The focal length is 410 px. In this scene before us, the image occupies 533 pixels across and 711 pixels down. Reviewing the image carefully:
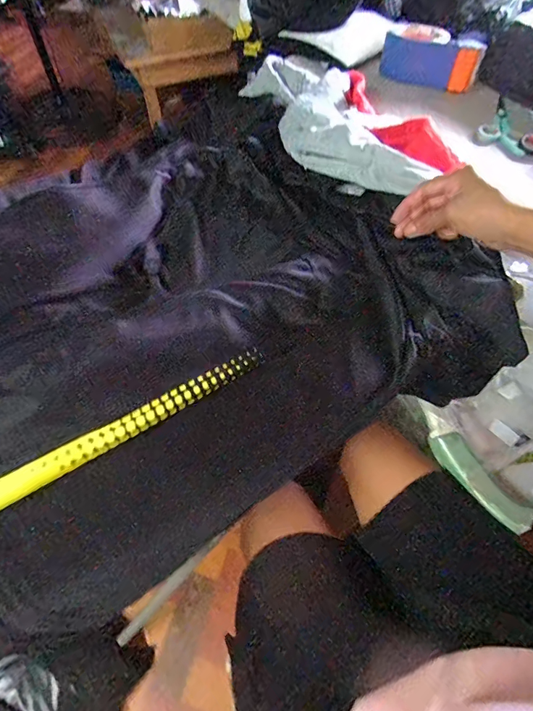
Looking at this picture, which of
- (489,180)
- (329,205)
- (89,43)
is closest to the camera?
(329,205)

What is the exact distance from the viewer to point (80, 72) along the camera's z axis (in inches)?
80.84

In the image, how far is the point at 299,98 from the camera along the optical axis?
560 millimetres

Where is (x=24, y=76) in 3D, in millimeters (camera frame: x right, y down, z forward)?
(-1179, -1363, 1996)

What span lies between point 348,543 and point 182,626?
1.863 ft

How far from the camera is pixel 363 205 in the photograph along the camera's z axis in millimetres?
491

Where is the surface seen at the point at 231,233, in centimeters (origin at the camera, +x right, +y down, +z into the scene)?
(-4.1, -14.2, 47.7)

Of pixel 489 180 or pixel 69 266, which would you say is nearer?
pixel 69 266

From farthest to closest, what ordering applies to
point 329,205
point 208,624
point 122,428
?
point 208,624 → point 329,205 → point 122,428

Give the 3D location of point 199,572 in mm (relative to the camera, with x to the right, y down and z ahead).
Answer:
(-151, 488, 919)

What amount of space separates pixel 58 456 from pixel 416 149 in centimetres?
51.0

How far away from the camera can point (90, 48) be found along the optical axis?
200.0cm

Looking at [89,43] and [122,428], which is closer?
[122,428]

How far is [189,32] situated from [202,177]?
139.1 cm

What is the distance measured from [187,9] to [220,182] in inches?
67.35

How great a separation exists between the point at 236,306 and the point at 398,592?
1.313ft

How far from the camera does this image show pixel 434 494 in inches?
21.09

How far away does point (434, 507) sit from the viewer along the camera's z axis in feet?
1.746

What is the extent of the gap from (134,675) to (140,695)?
3.7cm

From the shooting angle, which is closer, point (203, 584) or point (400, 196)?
point (400, 196)

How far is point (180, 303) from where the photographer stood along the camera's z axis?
0.415 m

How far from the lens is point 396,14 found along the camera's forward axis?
0.732 metres

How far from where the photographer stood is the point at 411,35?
2.338 ft
